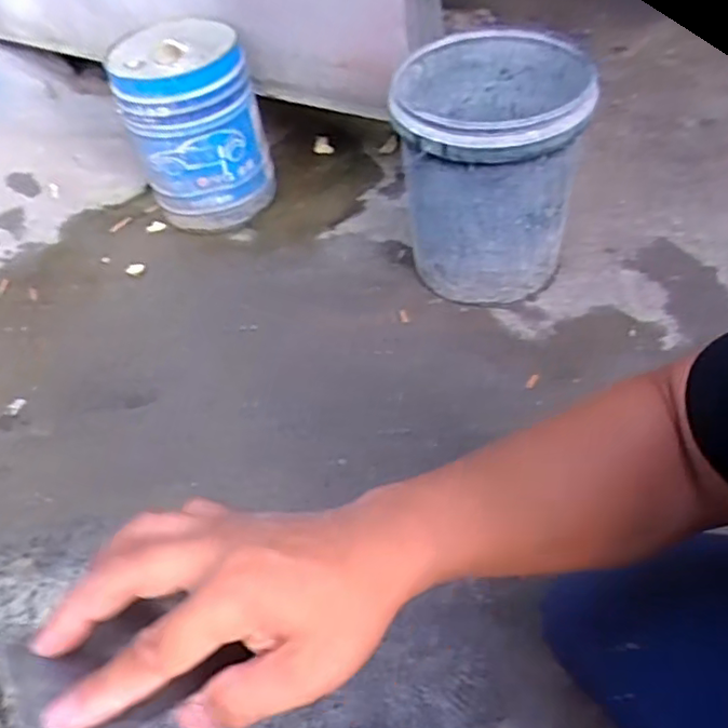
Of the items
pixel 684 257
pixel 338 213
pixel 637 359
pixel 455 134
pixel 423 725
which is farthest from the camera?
pixel 338 213

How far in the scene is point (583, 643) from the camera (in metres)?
0.56

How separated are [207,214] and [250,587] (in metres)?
1.31

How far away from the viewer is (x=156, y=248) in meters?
1.47

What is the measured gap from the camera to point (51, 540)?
0.99m

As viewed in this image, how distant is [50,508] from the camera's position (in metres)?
1.03

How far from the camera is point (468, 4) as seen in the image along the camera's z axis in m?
1.77

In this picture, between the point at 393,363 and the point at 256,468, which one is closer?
the point at 256,468

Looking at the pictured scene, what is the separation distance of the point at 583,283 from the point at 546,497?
0.98 m

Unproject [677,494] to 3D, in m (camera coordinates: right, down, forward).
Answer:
(0.167, 0.069, 0.359)

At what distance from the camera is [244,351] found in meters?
1.22

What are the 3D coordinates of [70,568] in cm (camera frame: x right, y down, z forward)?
(-42.3, 29.6, 97.1)

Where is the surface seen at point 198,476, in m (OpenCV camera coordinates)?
(-0.257, 0.175, 1.044)

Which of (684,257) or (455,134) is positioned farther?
(684,257)

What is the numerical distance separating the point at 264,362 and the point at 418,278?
1.085ft

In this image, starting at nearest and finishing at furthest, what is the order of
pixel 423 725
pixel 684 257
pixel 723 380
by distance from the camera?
pixel 723 380 → pixel 423 725 → pixel 684 257

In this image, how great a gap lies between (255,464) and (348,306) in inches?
16.14

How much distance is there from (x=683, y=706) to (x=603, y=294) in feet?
2.70

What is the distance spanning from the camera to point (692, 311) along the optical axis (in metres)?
1.19

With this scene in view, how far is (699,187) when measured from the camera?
1405 millimetres

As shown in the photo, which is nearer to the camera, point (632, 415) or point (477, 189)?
point (632, 415)

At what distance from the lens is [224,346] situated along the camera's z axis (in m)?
1.22

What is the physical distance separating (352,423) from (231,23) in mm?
852
